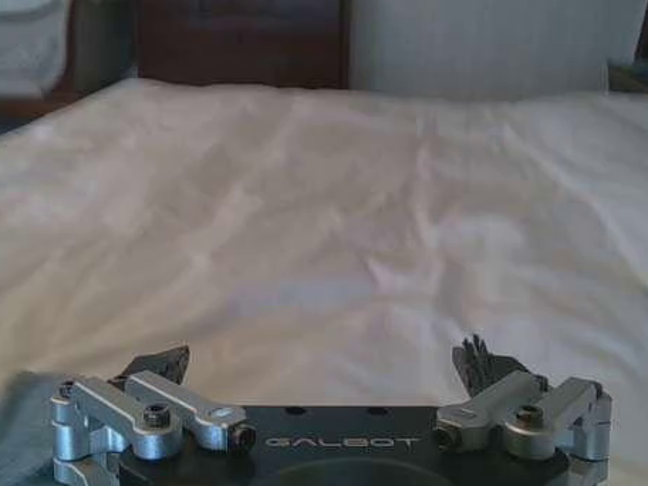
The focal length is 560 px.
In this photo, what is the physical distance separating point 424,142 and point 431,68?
2.391 meters

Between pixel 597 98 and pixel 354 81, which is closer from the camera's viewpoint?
pixel 597 98

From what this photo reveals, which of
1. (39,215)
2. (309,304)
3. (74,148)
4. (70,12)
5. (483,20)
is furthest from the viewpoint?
(483,20)

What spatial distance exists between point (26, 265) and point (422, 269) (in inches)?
17.90

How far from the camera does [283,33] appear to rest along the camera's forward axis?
2834 mm

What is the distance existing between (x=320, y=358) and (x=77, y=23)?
273.3 centimetres

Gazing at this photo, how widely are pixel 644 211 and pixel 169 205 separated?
2.028ft

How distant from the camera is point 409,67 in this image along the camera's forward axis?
334.4cm

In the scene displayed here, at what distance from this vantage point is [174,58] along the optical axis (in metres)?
2.933

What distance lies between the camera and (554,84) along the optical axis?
10.880ft

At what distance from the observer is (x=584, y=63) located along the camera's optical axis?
128.17 inches

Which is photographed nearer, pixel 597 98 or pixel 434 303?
pixel 434 303

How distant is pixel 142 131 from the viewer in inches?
44.73

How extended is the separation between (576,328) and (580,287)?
7.5cm

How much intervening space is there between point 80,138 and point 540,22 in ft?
9.559

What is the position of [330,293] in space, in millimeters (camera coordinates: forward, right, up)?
(601, 6, -54)

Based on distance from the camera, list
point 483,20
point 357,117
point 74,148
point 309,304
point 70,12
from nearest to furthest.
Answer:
point 309,304, point 74,148, point 357,117, point 70,12, point 483,20

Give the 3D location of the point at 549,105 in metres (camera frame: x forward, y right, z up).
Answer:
(1.266, 0.506, 0.310)

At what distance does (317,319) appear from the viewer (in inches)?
22.15

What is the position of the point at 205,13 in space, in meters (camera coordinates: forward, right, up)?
(2.819, -0.616, 1.192)

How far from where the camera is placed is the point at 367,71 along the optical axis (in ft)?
11.061

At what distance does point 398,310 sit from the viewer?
575 millimetres
